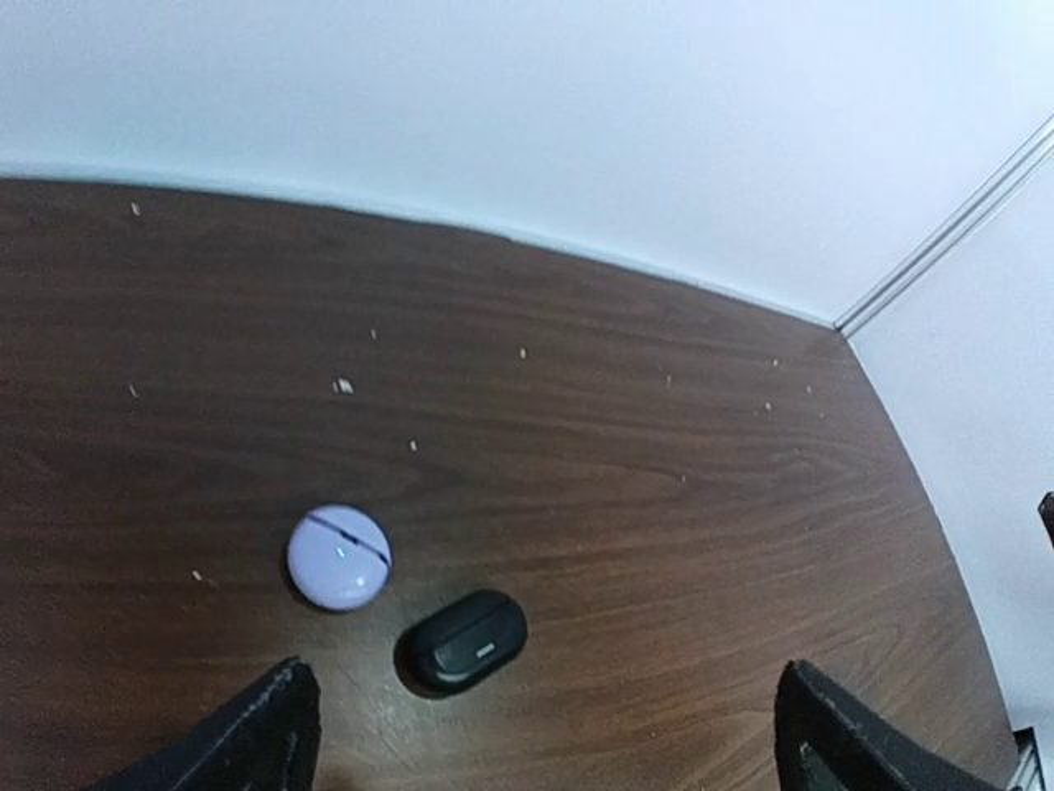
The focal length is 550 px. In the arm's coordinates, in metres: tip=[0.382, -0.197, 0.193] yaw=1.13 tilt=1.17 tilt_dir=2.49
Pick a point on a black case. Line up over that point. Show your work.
Black case: pixel (468, 640)
Spot straight below the gripper: (374, 750)
Offset right in the picture ≈ 0.034 m
Offset up in the picture ≈ 0.057 m
Picture right, in the arm's axes = (cos(yaw), sin(yaw)) = (cos(1.13), sin(1.13)) = (0.427, 0.904)
Picture up, in the arm's axes = (-sin(yaw), cos(yaw)) = (-0.904, 0.427)
Move = offset right × picture right + offset up × picture up = 0.034 × (0.427, 0.904) + 0.057 × (-0.904, 0.427) = (-0.037, 0.055) m
New position = tip + move = (0.382, -0.197) + (-0.037, 0.055) = (0.345, -0.142) m
Length of the move = √((-0.037)² + 0.055²) = 0.066 m
Already lined up (within 0.02 m)? 0.066 ≥ 0.02, so no
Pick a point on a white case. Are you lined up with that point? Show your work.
White case: pixel (340, 554)
Spot straight below the gripper: (374, 750)
Offset right in the picture ≈ -0.032 m
Offset up in the picture ≈ 0.085 m
Picture right, in the arm's axes = (cos(yaw), sin(yaw)) = (cos(1.13), sin(1.13)) = (0.427, 0.904)
Picture up, in the arm's axes = (-sin(yaw), cos(yaw)) = (-0.904, 0.427)
Move = offset right × picture right + offset up × picture up = -0.032 × (0.427, 0.904) + 0.085 × (-0.904, 0.427) = (-0.091, 0.007) m
New position = tip + move = (0.382, -0.197) + (-0.091, 0.007) = (0.291, -0.190) m
Length of the move = √((-0.091)² + 0.007²) = 0.091 m
Lined up (within 0.02 m)? 0.091 ≥ 0.02, so no
